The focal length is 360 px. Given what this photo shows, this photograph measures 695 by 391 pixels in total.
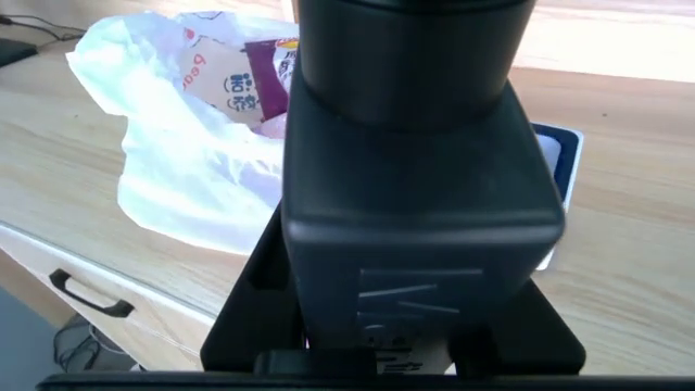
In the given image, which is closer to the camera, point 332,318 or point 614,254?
point 332,318

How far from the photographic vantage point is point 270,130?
314 mm

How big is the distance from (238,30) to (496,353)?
0.45 m

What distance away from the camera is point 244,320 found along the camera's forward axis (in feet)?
0.24

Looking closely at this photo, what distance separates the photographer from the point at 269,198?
278 mm

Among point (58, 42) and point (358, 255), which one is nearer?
point (358, 255)

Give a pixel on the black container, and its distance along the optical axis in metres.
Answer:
(413, 196), 0.052 metres

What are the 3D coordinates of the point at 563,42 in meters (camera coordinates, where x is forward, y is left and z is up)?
(0.492, -0.309, 0.214)

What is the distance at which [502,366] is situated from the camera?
0.220 ft

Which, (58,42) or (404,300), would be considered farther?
(58,42)

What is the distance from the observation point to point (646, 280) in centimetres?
27.6

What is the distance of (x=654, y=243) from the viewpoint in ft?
0.99

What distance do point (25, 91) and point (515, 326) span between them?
947 mm

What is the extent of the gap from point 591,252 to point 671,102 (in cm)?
33.9

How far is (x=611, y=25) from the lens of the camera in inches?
18.11

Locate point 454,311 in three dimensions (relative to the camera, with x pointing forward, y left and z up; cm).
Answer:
(6.7, -2.1, -2.2)

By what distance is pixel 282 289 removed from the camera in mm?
81

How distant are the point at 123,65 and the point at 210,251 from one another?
0.549 feet

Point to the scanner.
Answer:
(554, 163)
